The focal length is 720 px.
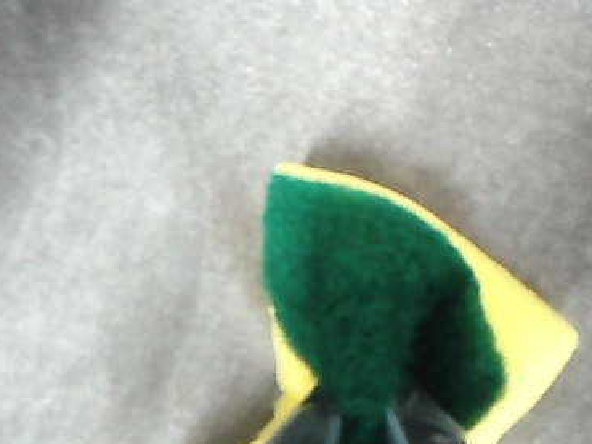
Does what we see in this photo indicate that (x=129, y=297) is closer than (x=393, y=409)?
No

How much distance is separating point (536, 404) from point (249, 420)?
0.05 meters

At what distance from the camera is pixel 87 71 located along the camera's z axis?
137mm

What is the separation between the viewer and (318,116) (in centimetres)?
13.3

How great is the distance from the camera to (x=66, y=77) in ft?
0.45

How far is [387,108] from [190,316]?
5.2cm

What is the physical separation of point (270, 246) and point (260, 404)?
0.098 feet

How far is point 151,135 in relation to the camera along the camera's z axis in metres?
0.13

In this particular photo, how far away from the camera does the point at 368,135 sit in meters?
0.13

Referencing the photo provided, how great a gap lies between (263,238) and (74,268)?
36mm

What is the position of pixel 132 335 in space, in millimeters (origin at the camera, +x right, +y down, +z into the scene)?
(-30, 21, 134)

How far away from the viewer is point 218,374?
132 mm

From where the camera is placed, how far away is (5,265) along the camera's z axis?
0.14 meters

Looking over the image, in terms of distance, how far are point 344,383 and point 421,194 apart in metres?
0.04

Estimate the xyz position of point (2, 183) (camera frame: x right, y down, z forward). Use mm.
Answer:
(-54, -7, 139)

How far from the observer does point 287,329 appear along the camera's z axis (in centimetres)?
12.4

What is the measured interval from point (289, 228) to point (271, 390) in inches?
1.20

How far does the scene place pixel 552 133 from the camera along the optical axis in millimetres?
127

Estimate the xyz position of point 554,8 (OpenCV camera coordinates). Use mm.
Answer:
(46, -38, 127)

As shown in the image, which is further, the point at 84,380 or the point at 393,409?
the point at 84,380
